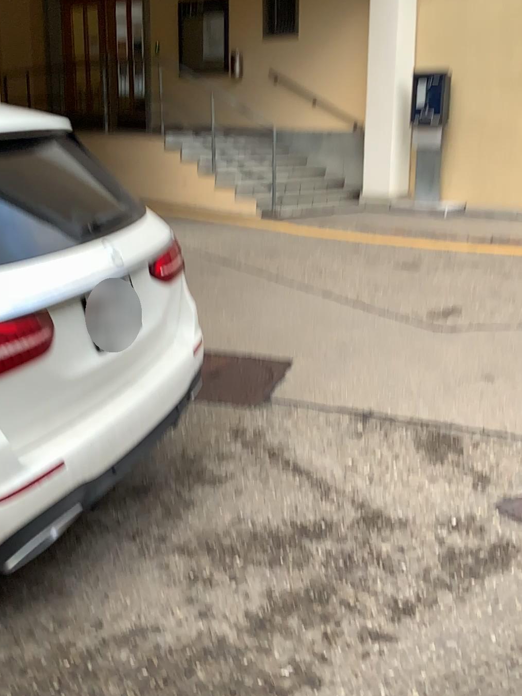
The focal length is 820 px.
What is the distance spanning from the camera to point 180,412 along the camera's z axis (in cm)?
359

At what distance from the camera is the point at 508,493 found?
307cm

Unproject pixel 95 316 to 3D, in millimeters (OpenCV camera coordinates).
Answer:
(-488, -94, 2433)

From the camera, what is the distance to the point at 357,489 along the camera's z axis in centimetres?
310

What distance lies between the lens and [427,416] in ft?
12.4

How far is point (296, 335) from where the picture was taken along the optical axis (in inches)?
184

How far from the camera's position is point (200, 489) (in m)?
3.11

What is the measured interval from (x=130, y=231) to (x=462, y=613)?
5.03 feet

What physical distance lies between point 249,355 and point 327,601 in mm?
2141

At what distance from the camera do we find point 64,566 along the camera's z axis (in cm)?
262

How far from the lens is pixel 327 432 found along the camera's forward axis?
359 cm

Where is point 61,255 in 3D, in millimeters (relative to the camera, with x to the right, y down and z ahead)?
(-560, -261, 2303)

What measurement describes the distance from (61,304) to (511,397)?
2487mm

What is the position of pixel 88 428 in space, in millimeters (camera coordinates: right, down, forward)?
(-479, 222, 2299)

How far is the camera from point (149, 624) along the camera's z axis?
7.69 ft

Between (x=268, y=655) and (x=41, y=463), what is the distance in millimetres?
789
